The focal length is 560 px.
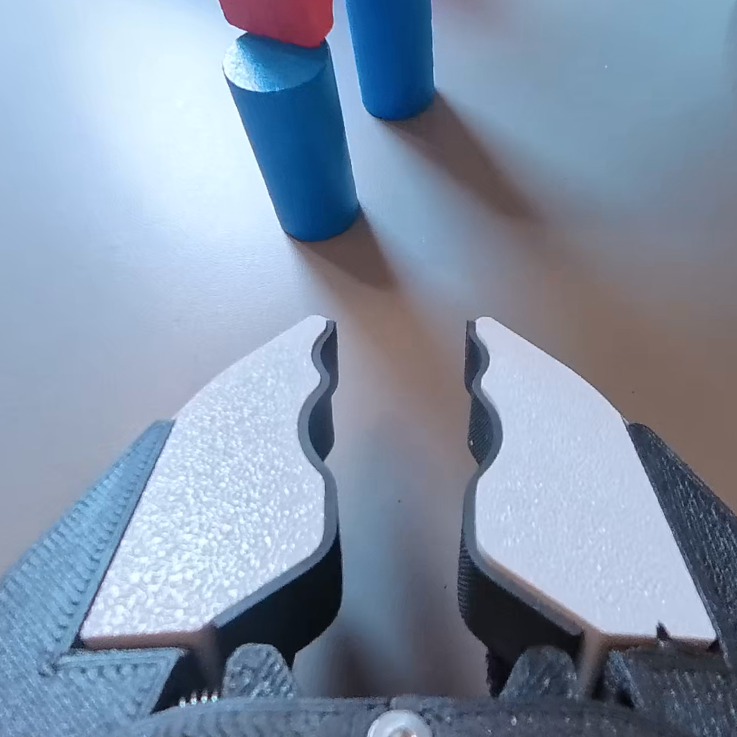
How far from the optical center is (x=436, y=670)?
13.5 cm

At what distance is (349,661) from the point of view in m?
0.139

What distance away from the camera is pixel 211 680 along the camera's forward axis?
67 mm

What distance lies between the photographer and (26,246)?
0.214 m

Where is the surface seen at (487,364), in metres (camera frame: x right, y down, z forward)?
(0.024, -0.001, 0.109)

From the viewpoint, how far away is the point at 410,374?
172 millimetres

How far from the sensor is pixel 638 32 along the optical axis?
0.754ft

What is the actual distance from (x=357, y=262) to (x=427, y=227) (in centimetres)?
2.8

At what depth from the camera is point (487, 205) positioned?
0.198m

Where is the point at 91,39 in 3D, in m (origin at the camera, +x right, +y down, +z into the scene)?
(-0.127, -0.155, 0.269)

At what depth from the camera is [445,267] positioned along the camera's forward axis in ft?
0.617

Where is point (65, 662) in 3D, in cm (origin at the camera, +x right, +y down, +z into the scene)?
(-3.2, 3.1, 6.2)

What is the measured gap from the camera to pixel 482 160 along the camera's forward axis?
207mm

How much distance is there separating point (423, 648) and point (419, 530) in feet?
0.093
